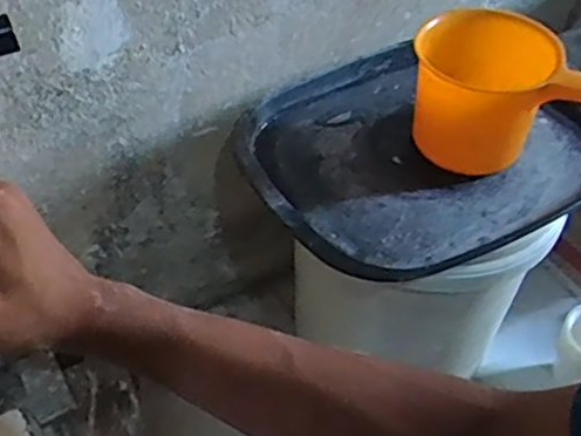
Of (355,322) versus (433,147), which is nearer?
(433,147)

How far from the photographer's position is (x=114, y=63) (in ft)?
2.304

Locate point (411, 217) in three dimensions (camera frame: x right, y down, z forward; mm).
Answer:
(119, -1, 708)

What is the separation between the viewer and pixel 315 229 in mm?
684

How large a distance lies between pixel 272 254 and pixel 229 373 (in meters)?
0.626

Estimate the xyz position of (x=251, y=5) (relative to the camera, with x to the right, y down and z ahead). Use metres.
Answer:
(-0.040, -0.218, 0.743)

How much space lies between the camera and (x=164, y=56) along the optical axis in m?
0.725

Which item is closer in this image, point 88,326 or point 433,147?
point 88,326

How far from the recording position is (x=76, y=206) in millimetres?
799

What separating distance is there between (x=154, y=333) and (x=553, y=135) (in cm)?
58.2

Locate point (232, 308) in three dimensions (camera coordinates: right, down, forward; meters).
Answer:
(-0.085, 0.133, 1.059)

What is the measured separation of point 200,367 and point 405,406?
11.6cm

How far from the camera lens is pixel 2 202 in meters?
0.349

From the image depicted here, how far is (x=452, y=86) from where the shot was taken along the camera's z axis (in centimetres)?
64.4

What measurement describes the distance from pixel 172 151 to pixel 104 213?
0.106 m

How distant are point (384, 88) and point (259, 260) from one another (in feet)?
1.038

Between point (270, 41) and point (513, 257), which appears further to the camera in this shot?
point (270, 41)

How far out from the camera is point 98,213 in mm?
822

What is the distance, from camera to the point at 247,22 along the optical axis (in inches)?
29.70

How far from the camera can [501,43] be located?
744 mm

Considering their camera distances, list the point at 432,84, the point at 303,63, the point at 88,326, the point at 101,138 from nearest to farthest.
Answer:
the point at 88,326 → the point at 432,84 → the point at 101,138 → the point at 303,63

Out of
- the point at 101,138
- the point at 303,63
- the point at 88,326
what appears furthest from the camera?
the point at 303,63

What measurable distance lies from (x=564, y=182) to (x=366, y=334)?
0.274m
